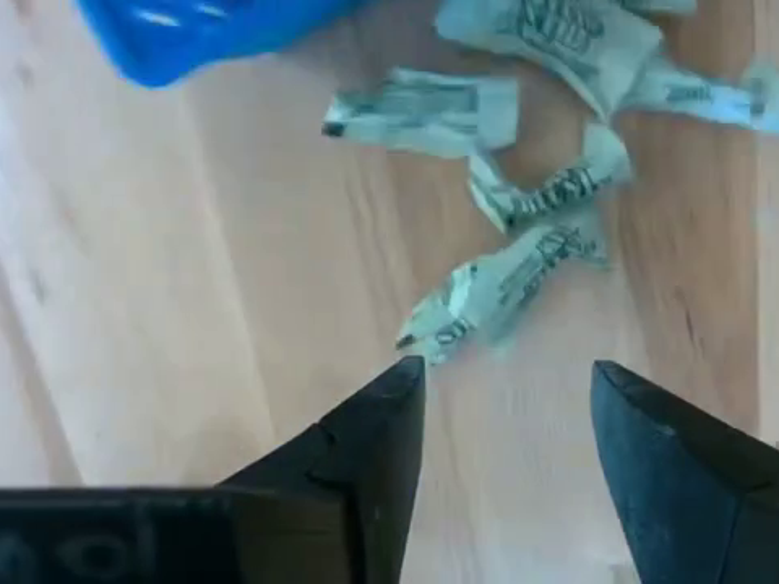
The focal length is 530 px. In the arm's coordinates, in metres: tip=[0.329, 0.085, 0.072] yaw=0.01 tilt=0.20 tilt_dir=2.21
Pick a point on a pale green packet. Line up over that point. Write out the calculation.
Pale green packet: at (487, 292)
Going straight down, the gripper lands at: (523, 314)
Offset right in the picture: about -0.011 m
Offset up in the picture: about 0.010 m
Picture right, in the arm's axes = (cos(yaw), sin(yaw)) = (cos(0.01), sin(0.01)) = (1.000, 0.010)
Picture up, in the arm's axes = (-sin(yaw), cos(yaw)) = (-0.010, 1.000)
Move = offset right * picture right + offset up * picture up = -0.011 * (1.000, 0.010) + 0.010 * (-0.010, 1.000) = (-0.011, 0.010) m
Target = tip + move = (0.329, 0.085) + (-0.011, 0.010) = (0.318, 0.095) m
Distance to move = sqrt((-0.011)^2 + 0.010^2) = 0.015 m
Already lined up (within 0.02 m)? 0.015 < 0.02, so yes
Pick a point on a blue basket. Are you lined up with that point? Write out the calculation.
Blue basket: at (163, 34)
Going straight down, the gripper lands at: (523, 314)
Offset right in the picture: about -0.083 m
Offset up in the picture: about 0.078 m
Picture right, in the arm's axes = (cos(yaw), sin(yaw)) = (cos(0.01), sin(0.01)) = (1.000, 0.010)
Picture up, in the arm's axes = (-sin(yaw), cos(yaw)) = (-0.010, 1.000)
Move = offset right * picture right + offset up * picture up = -0.083 * (1.000, 0.010) + 0.078 * (-0.010, 1.000) = (-0.084, 0.077) m
Target = tip + move = (0.329, 0.085) + (-0.084, 0.077) = (0.245, 0.162) m
Distance to move = sqrt((-0.084)^2 + 0.077^2) = 0.114 m
Lined up (within 0.02 m)? 0.114 >= 0.02, so no
